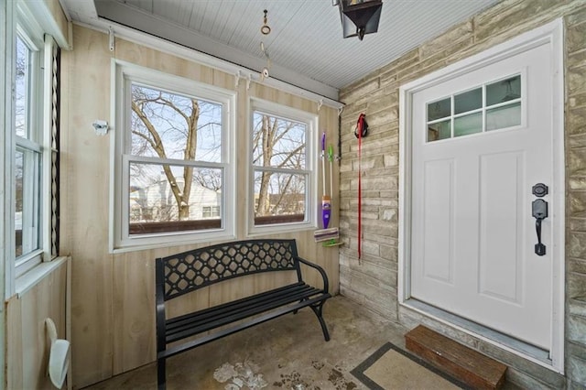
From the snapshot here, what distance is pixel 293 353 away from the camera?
5.84 ft

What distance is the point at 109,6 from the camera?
1.60 meters

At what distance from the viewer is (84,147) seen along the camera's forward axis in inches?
58.4

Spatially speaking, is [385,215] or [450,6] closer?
[450,6]

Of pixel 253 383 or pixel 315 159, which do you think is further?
pixel 315 159

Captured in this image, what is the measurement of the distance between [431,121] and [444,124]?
0.11m

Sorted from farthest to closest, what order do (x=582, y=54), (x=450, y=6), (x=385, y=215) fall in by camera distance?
1. (x=385, y=215)
2. (x=450, y=6)
3. (x=582, y=54)

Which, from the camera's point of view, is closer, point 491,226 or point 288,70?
point 491,226

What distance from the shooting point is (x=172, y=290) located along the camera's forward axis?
1.70 m

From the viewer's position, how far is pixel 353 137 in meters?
2.69

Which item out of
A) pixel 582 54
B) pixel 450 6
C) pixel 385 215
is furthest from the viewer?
pixel 385 215

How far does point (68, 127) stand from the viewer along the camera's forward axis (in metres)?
1.43

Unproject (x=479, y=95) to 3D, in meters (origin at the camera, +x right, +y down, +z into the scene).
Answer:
(1.48, -0.79, 1.79)

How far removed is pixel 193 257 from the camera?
184 centimetres

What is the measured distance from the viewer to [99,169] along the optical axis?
1525 millimetres

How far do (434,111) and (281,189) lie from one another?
1651mm

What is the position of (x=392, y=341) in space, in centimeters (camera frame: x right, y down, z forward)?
(85, 126, 194)

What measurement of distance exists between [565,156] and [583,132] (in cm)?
14

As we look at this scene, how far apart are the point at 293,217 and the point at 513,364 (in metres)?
2.03

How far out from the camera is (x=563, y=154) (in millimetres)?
1358

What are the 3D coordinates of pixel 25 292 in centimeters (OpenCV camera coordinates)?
(-114, 41, 96)

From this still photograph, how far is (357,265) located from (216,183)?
1811 millimetres

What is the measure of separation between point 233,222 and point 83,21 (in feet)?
5.59
